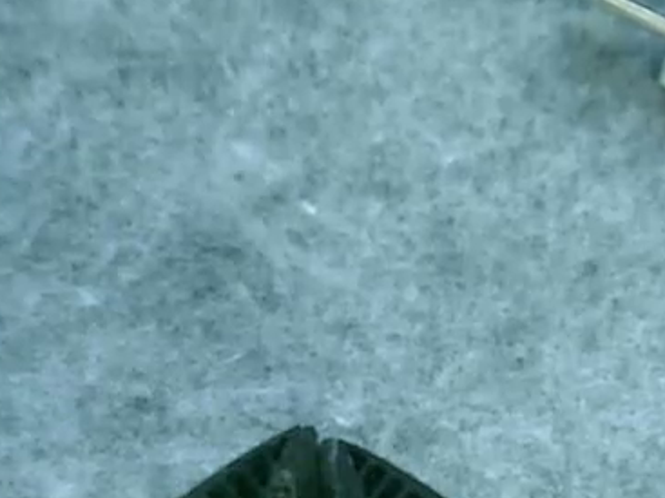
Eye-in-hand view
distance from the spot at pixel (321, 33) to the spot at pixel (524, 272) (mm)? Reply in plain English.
They're about 44 mm apart.
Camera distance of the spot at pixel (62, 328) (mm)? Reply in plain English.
That's 125 mm.
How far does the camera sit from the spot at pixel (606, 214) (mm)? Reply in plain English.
Estimated at 117 mm.
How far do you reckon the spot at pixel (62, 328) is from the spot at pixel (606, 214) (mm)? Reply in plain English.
Just about 82 mm.
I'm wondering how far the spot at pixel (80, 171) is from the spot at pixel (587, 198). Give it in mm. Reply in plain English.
It's about 73 mm.
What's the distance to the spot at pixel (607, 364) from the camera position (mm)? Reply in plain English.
The camera is 121 mm from the spot at pixel (607, 364).
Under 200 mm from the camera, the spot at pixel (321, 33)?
Yep
